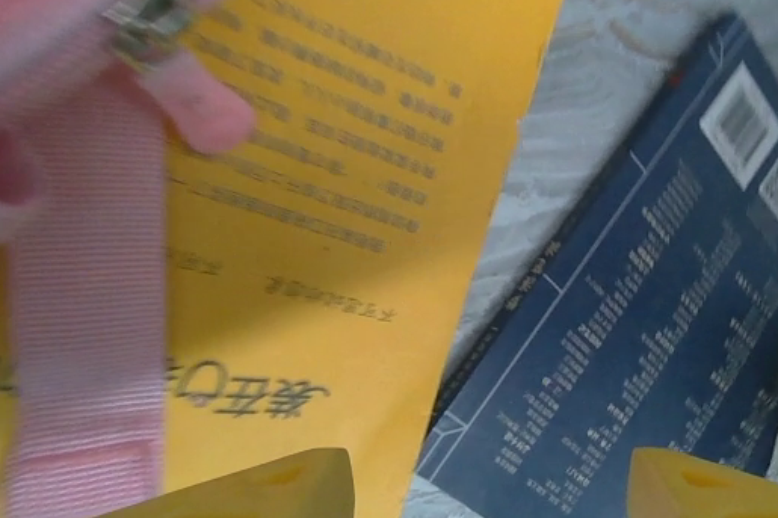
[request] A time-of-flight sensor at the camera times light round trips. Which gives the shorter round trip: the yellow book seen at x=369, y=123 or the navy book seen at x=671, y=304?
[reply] the yellow book
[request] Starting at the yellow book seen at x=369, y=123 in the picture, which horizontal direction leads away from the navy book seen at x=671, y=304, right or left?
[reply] left
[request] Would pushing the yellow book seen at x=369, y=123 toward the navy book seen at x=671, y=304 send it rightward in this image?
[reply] yes
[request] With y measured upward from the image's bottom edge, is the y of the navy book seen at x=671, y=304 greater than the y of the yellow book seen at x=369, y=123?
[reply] no
